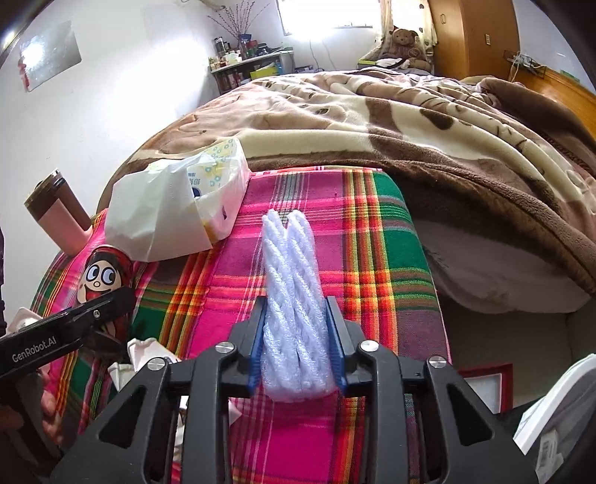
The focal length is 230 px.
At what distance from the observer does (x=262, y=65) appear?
164.8 cm

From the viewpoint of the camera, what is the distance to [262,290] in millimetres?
147

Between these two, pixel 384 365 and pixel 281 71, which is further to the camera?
pixel 281 71

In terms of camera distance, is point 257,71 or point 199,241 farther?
point 257,71

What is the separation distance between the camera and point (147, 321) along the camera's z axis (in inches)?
5.77

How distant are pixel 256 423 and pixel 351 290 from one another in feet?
0.311

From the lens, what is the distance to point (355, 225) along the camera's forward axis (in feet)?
0.556

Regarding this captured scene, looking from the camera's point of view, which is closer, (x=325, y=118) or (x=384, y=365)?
(x=384, y=365)

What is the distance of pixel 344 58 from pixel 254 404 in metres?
2.505

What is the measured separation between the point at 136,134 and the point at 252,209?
1.463 m

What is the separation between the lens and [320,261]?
0.154 m

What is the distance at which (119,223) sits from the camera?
17.1 centimetres

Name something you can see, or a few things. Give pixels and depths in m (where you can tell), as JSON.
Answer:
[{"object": "brown blanket", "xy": [409, 123], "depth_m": 0.391}, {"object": "white bin", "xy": [559, 401]}, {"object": "white foam net sleeve", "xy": [291, 290]}]

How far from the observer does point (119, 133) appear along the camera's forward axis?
95.6 centimetres

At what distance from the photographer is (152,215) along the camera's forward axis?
0.162 metres

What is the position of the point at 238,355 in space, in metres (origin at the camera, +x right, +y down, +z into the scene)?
(-0.020, 0.039, 0.075)

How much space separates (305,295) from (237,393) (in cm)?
5.6

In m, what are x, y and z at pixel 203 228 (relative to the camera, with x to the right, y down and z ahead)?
(-0.065, -0.014, 0.160)
